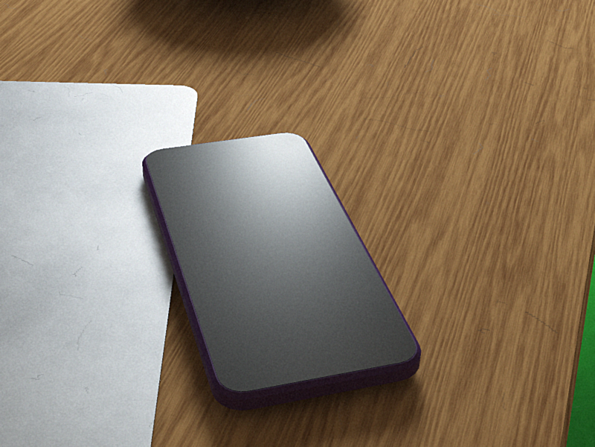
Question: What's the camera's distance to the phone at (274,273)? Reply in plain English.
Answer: From where the picture was taken, the phone at (274,273) is about 40.7 centimeters away.

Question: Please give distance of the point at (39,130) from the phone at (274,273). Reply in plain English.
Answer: The 3D distance between the point at (39,130) and the phone at (274,273) comes to 15.1 centimeters.

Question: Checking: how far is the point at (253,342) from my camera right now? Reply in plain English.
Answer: The range from the camera to the point at (253,342) is 37.7 centimeters.

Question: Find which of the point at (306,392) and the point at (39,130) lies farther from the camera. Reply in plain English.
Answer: Between the point at (306,392) and the point at (39,130), the greater distance from the camera belongs to the point at (39,130).

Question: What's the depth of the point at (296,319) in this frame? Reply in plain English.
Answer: The camera depth at the point at (296,319) is 38.7 centimeters.

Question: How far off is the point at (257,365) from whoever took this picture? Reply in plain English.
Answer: Looking through the camera, the point at (257,365) is about 36.9 centimeters away.

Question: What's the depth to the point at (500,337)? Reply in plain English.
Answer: In this image, the depth of the point at (500,337) is roughly 39.9 centimeters.

